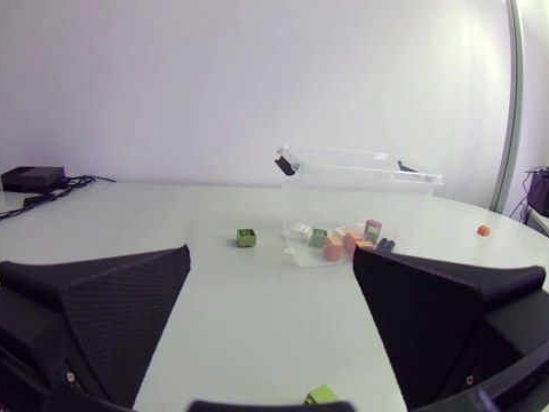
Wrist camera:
Q: If you measured from the camera, would point (121, 80) or point (277, 248) be closer? Answer in a sentence.
A: That would be point (277, 248).
Q: If you measured from the camera, would point (135, 293) or point (397, 221) be closer? Answer in a sentence.
A: That would be point (135, 293).
Q: If you measured from the camera, would point (152, 156) or point (478, 80) be closer? Answer in a sentence.
A: That would be point (152, 156).
